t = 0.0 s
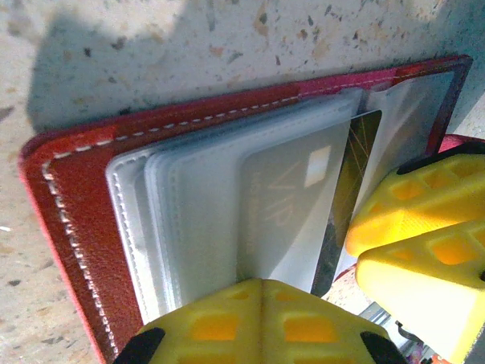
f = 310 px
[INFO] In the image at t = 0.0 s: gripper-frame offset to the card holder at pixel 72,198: 3.3 cm left, 4.5 cm up and 2.1 cm back.
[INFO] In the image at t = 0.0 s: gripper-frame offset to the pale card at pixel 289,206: 0.8 cm right, 2.6 cm up and 0.9 cm forward.
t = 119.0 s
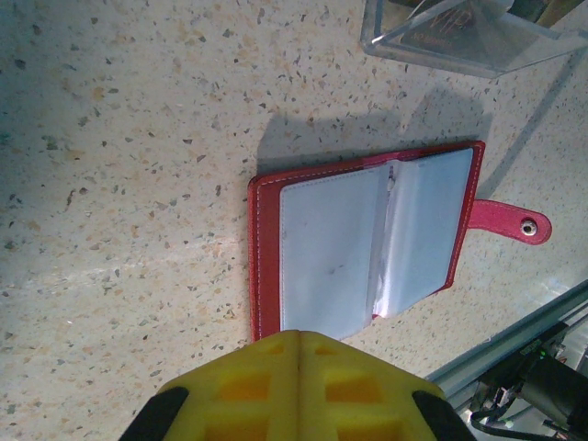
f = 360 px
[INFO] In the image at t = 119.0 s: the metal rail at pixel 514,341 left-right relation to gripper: Right.
